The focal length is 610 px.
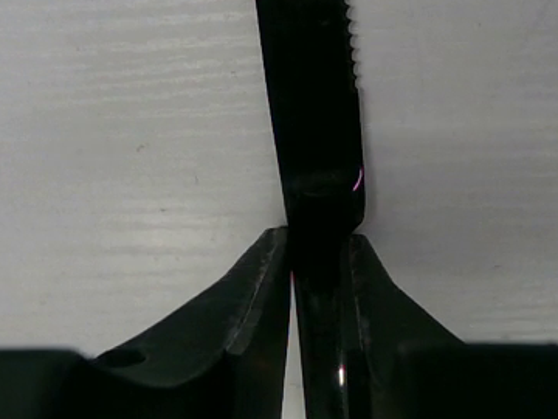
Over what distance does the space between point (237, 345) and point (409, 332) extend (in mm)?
23

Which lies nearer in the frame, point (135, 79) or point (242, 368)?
point (242, 368)

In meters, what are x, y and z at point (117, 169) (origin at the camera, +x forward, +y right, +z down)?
(0.152, -0.039, -0.010)

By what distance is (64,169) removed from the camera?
15.4 centimetres

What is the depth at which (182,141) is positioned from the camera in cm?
14.5

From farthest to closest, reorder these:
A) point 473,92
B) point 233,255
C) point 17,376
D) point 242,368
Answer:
point 233,255 > point 473,92 > point 242,368 > point 17,376

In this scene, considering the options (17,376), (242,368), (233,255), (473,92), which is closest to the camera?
(17,376)

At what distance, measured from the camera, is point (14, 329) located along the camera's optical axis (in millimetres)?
180

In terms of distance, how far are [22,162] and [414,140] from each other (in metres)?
0.096

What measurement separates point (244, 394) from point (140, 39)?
87 millimetres

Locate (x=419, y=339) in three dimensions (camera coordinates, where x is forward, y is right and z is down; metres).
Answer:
(0.082, 0.019, 0.017)

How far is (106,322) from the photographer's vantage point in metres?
0.173

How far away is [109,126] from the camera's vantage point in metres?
0.147

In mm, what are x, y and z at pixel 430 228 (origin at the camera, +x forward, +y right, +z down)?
(143, 36, 5)

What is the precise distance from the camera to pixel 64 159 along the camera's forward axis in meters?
0.153

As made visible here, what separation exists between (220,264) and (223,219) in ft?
0.043

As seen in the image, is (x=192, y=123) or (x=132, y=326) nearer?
(x=192, y=123)

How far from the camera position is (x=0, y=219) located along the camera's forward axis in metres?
0.165

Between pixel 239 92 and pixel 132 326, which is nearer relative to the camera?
pixel 239 92

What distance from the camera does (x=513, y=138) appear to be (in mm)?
129

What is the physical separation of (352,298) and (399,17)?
0.061 m

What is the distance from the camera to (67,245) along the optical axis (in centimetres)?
16.4

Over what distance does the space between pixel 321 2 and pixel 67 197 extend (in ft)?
0.267
